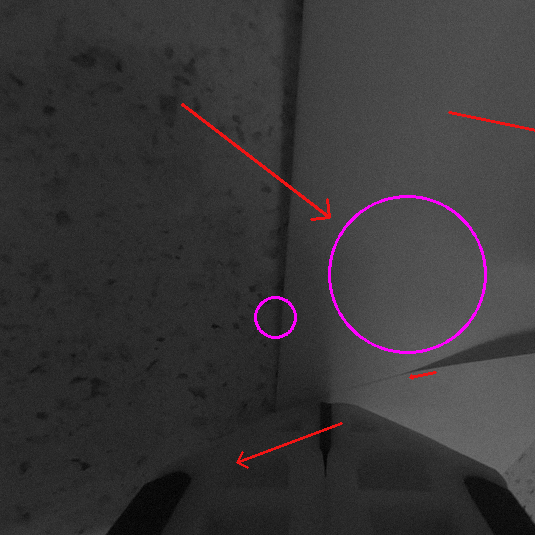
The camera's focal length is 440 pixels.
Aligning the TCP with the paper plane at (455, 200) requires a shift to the right.
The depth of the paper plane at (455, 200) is 0.093 m.
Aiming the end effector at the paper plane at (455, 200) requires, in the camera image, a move up.
